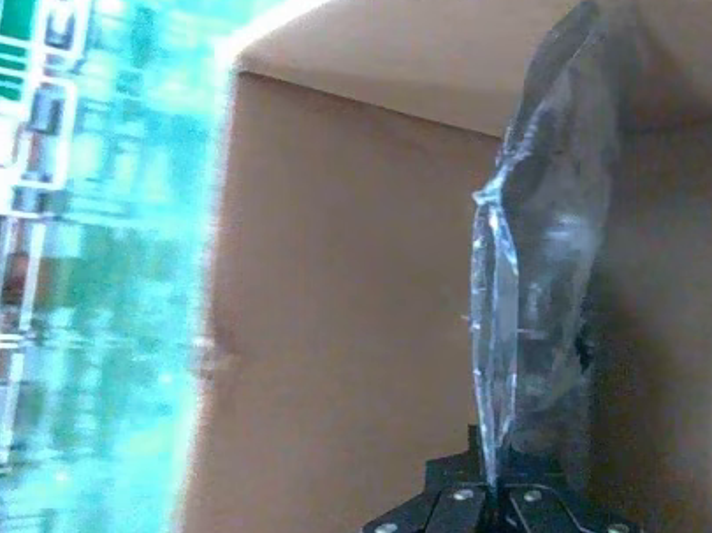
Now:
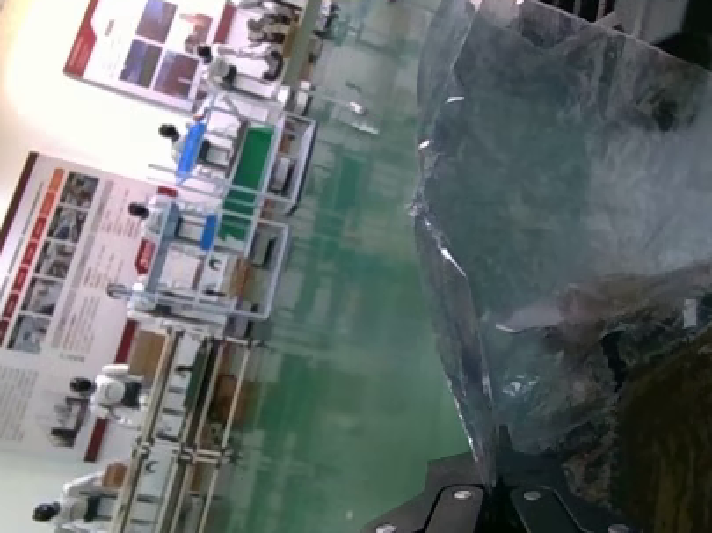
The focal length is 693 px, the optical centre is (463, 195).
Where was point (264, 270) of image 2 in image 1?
[51, 136]
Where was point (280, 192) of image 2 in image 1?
[60, 45]
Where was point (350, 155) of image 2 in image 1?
[142, 2]
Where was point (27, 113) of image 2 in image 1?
out of view
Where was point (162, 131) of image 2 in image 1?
out of view
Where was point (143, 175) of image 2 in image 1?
out of view
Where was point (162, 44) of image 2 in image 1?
out of view
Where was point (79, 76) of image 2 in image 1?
out of view
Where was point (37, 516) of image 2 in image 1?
out of view
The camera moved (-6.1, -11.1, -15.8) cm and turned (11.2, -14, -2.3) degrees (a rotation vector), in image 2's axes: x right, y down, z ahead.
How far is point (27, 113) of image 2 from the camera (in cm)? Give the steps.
In image 1: out of view, so can't triangulate
Depth by eye ≈ 632.0 cm
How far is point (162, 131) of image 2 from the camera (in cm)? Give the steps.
In image 1: out of view, so can't triangulate
Depth by eye ≈ 625.3 cm
